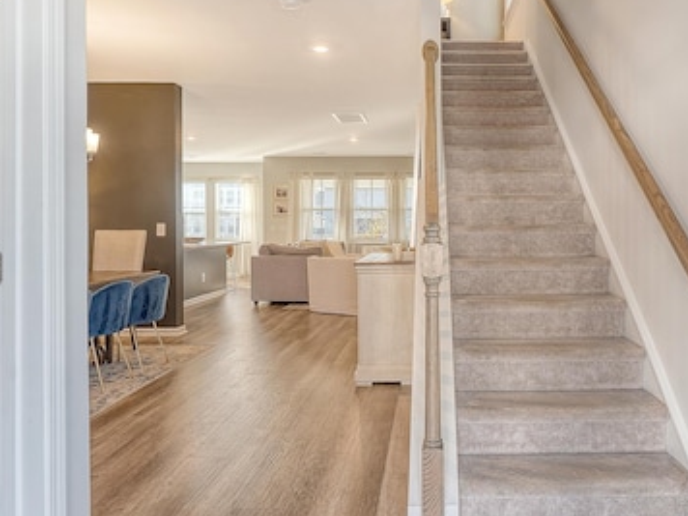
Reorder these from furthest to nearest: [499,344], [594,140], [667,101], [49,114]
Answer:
[594,140] > [499,344] > [667,101] > [49,114]

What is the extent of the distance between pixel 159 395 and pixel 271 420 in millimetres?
1038

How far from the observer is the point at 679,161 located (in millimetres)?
2208

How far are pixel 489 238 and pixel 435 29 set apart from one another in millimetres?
1411

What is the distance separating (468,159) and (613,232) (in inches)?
48.8

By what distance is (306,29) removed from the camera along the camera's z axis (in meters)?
4.44

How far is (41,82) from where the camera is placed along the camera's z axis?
5.69 ft

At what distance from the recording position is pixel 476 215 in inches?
142

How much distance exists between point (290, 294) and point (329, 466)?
19.4ft

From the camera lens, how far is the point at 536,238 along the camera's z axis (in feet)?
11.0

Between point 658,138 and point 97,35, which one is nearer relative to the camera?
point 658,138

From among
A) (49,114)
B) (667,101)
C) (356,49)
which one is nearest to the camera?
(49,114)

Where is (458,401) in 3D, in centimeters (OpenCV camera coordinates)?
(49, 61, 259)

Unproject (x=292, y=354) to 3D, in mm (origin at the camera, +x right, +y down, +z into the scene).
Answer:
(-413, 841, 5603)

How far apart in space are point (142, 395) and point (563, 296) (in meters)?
2.89

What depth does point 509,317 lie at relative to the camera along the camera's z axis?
289 centimetres

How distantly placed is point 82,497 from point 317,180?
35.8 feet

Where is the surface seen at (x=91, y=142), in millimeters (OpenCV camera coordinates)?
(-2282, -1088, 6190)

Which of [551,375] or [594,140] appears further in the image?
[594,140]

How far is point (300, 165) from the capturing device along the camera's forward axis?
12637 mm

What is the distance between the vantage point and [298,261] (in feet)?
28.8

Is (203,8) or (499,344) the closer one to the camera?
(499,344)

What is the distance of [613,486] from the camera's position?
214cm
